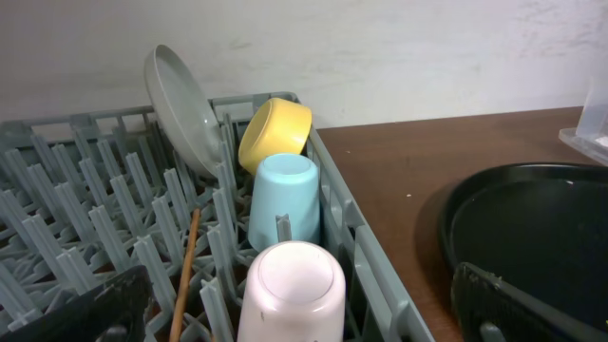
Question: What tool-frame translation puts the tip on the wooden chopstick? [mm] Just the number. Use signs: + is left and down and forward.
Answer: [109, 142, 138]

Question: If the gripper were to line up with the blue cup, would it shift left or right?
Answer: left

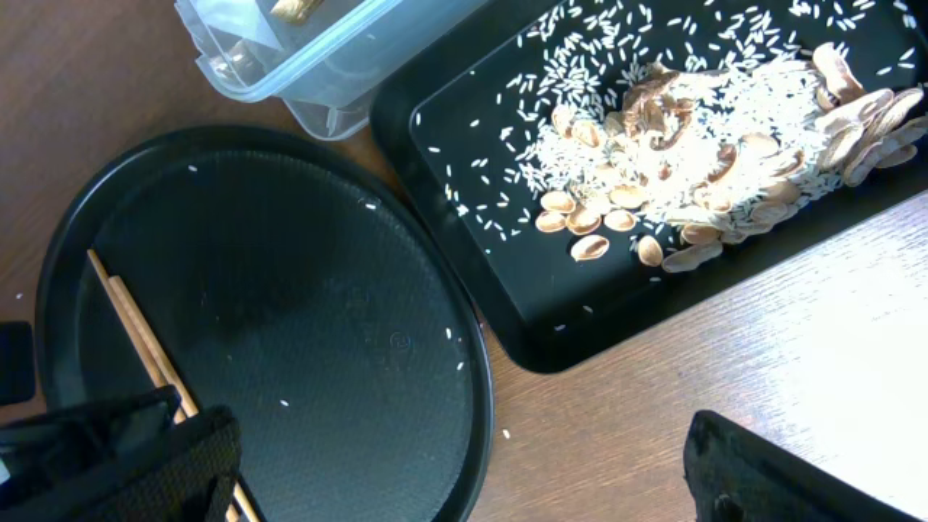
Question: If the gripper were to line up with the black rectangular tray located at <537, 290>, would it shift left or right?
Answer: right

